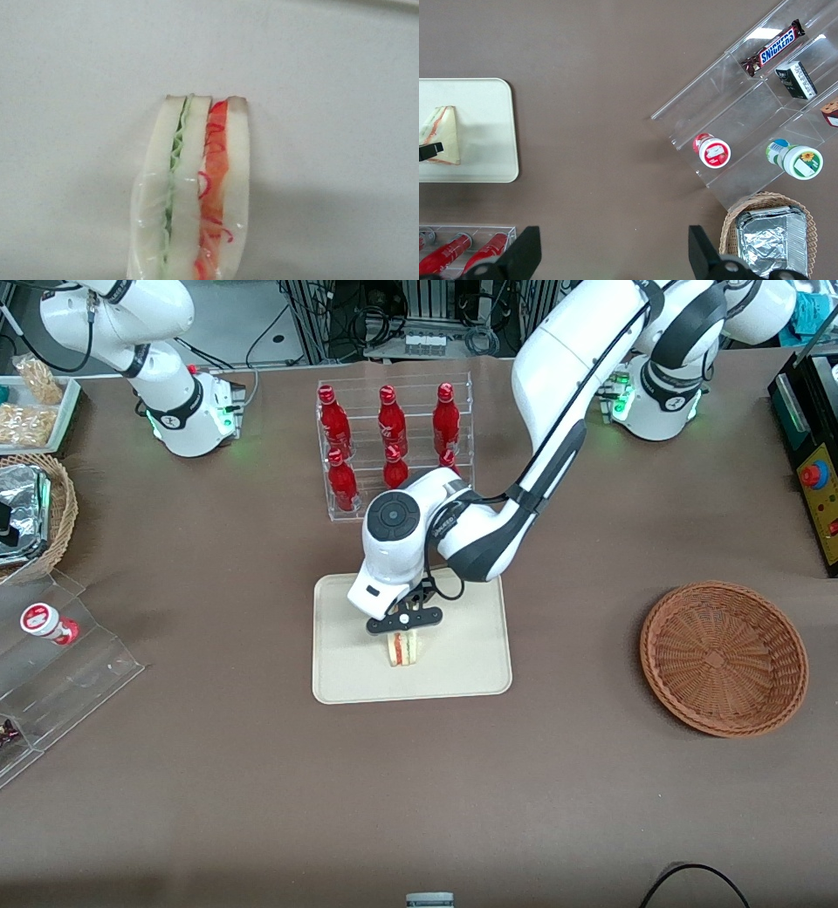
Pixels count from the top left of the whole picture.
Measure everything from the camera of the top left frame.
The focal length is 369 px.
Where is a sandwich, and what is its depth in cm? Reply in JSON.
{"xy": [193, 232], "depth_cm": 14.9}
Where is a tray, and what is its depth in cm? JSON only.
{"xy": [33, 90], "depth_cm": 20.3}
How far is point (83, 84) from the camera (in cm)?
20.3
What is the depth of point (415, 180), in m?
0.221
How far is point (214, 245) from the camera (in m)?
0.150
